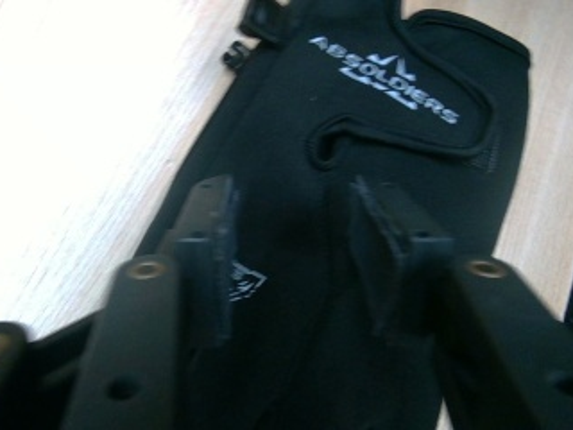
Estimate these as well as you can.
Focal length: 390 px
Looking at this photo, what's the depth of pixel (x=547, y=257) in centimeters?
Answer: 15.5
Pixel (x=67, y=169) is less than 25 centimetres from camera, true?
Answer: Yep
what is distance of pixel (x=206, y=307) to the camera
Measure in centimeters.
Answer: 7.9
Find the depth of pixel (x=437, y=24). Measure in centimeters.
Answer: 13.4
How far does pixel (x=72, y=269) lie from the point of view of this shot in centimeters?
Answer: 11.9
